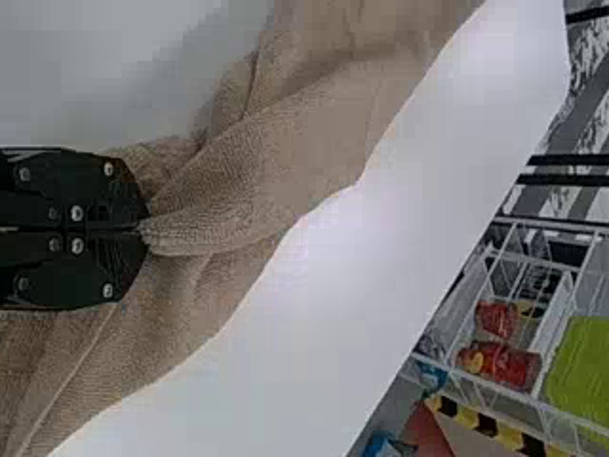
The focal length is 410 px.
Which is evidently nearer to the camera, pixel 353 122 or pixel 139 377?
pixel 139 377

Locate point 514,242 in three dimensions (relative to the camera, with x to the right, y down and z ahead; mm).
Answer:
(1102, 75, 2207)

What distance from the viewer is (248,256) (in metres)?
0.266

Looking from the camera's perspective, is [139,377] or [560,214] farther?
[560,214]

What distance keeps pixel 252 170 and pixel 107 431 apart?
0.590 feet

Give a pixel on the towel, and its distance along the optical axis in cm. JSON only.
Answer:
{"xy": [259, 172], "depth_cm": 24.1}

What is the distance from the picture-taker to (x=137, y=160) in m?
0.232

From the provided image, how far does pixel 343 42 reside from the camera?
1.014 feet

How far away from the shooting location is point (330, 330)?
0.360 meters

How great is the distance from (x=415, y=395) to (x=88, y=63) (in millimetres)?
2153

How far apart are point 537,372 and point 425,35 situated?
1.365 m

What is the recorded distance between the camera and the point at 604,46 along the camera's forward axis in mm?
3397

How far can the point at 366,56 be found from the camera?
12.17 inches

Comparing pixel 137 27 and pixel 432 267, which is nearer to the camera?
pixel 137 27

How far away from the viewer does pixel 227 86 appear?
0.269m

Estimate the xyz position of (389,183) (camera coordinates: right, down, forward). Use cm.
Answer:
(7.9, -4.2, 39.1)

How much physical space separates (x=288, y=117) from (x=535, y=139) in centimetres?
49.0

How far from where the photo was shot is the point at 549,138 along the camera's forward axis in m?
2.839
